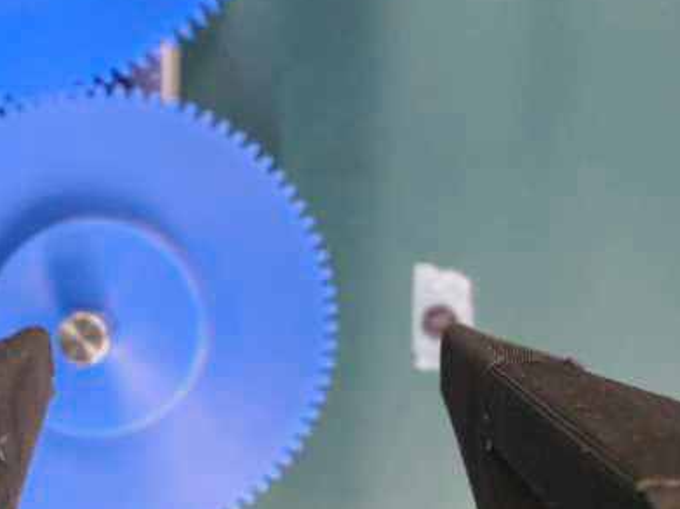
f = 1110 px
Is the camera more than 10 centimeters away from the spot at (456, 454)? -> yes
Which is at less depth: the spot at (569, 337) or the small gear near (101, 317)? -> The small gear near (101, 317) is nearer the lens.
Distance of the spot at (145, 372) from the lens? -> It's roughly 26.1 centimeters from the lens.
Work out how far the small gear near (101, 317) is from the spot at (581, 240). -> Straight line: 15.0 centimeters.
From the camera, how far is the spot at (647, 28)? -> The depth is 32.8 centimeters.
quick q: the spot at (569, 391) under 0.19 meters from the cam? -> yes
